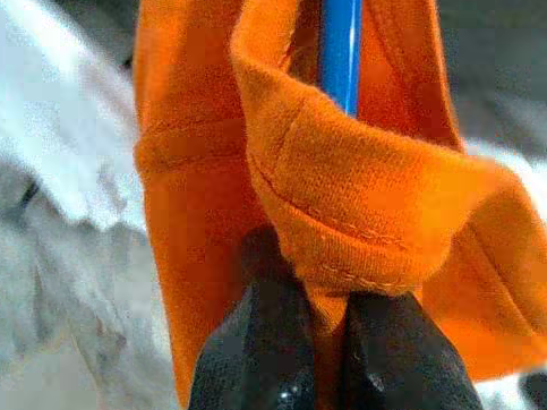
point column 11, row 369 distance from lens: 0.847m.
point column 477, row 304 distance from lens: 0.099m.
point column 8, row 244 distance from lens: 0.978m.
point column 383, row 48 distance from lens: 0.103m.
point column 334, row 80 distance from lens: 0.083m.
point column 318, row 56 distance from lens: 0.087m.
